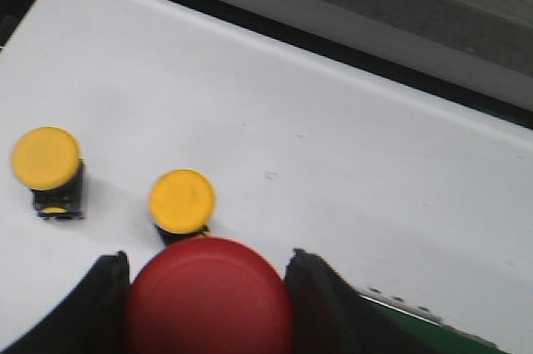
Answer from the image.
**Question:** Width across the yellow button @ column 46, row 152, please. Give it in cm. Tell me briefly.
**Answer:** About 3.7 centimetres, judging by the image.

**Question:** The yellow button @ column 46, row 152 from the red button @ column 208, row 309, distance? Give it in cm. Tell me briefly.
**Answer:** I get 20.2 centimetres.

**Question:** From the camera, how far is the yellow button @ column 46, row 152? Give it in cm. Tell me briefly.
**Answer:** It's roughly 28.4 centimetres from the lens.

